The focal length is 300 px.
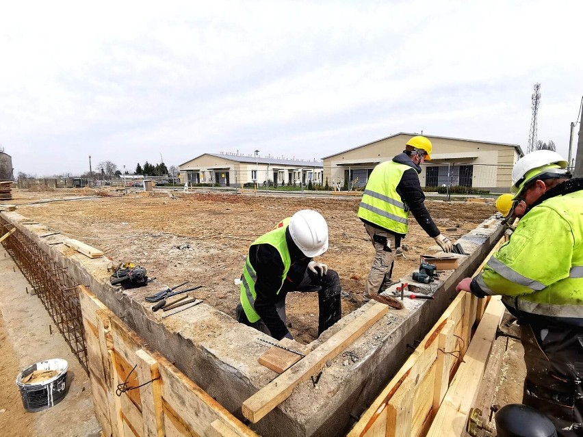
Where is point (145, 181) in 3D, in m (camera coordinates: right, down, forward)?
(-18.63, -4.71, 37.78)

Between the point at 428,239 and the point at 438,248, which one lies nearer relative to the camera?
the point at 438,248

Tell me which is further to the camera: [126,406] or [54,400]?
[54,400]

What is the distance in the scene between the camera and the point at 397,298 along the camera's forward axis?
2.60 meters

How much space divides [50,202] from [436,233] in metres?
25.3

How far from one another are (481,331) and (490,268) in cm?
156

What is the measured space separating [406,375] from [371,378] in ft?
1.31

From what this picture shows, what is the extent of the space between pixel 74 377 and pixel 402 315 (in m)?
4.33

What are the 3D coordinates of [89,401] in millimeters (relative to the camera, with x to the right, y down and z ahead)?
(-2452, 2223, 3605)

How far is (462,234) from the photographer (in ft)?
28.9

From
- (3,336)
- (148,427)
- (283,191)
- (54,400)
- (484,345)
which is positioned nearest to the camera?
(148,427)

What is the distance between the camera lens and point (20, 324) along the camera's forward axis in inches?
205

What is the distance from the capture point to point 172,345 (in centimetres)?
234

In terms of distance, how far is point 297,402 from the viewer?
1472mm

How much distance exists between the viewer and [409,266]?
5.72m

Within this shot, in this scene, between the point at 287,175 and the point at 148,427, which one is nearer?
the point at 148,427

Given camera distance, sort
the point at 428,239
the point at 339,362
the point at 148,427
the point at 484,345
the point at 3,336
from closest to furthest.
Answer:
the point at 339,362 < the point at 148,427 < the point at 484,345 < the point at 3,336 < the point at 428,239

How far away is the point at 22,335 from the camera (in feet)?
16.0

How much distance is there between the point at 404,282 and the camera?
294cm

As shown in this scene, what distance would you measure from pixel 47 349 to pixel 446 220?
470 inches

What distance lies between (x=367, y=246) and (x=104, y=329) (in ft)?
19.4

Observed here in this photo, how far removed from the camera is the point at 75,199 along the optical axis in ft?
75.3

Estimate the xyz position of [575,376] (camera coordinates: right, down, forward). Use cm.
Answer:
(167, 93, 174)
